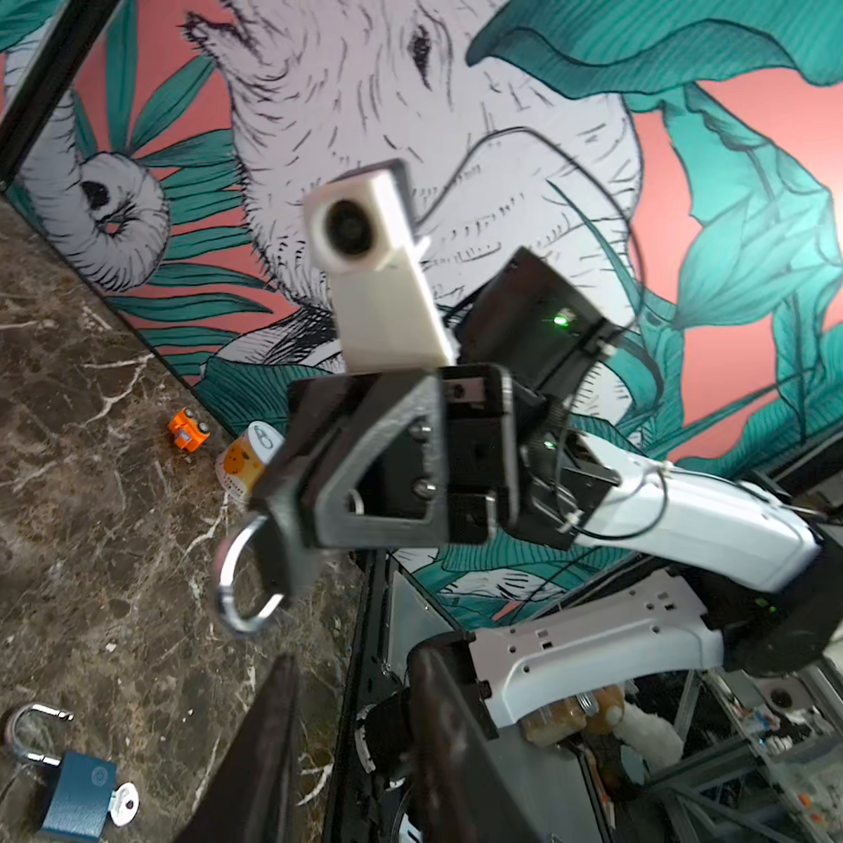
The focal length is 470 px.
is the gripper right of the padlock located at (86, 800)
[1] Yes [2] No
[1]
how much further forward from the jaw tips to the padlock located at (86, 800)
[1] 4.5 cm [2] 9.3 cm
[2]
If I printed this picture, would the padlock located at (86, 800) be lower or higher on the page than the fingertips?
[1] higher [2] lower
[2]
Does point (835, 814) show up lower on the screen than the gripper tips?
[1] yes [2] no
[1]
